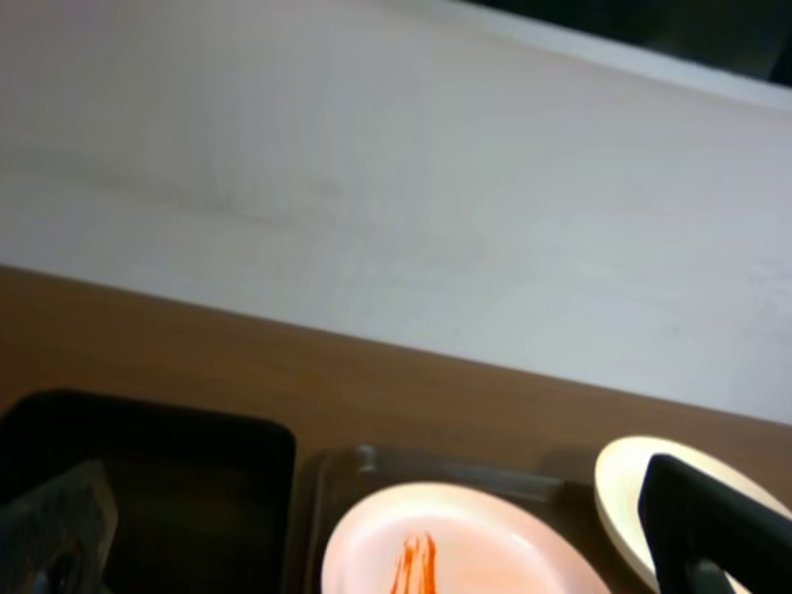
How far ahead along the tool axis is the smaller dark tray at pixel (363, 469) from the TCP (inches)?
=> About 10.0 inches.
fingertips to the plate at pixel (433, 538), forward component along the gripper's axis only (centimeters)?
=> About 19.4 centimeters.
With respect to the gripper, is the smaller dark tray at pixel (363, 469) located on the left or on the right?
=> Left.
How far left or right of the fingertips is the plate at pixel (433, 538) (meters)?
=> 0.037 meters right.
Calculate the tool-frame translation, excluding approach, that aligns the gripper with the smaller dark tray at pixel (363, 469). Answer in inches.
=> 0.6 inches left / 9.5 inches down.
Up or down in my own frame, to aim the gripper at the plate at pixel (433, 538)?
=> Down.
